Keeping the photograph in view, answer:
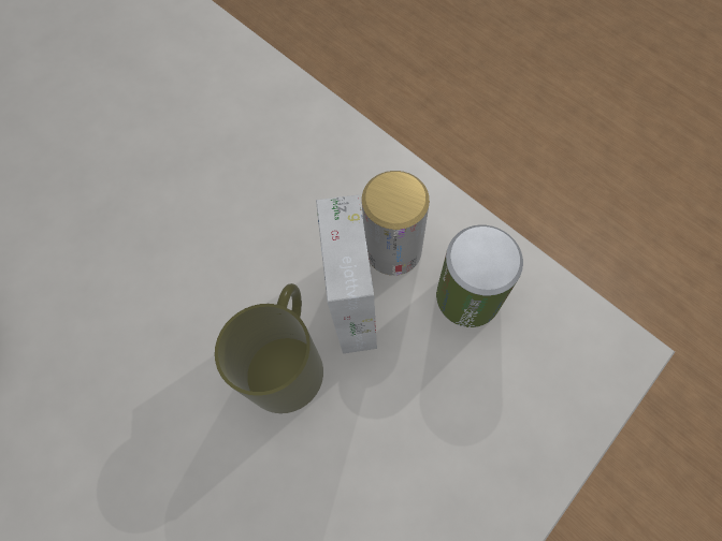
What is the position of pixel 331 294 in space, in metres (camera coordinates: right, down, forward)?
(-0.023, 0.019, 0.412)

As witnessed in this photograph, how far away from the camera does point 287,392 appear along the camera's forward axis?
460 mm

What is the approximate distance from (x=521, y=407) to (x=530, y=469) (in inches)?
2.42

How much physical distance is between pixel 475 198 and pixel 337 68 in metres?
0.698

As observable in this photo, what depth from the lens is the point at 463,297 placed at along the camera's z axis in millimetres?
493

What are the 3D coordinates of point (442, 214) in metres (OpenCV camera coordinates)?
(0.100, -0.069, 0.626)

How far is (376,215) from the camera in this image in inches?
19.29

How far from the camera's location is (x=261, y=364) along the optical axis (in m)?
0.559

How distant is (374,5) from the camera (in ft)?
6.431

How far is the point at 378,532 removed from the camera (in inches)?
19.39

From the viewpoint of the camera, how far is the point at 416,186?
0.501 meters

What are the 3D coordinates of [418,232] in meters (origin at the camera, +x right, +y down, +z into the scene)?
(0.058, -0.038, 0.513)

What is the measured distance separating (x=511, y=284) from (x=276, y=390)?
230 mm

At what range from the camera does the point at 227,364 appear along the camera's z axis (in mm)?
482

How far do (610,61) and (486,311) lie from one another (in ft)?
5.644

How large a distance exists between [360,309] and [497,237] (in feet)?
0.511

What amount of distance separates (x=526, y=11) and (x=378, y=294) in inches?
70.57

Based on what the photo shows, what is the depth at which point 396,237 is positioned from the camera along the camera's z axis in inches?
19.85
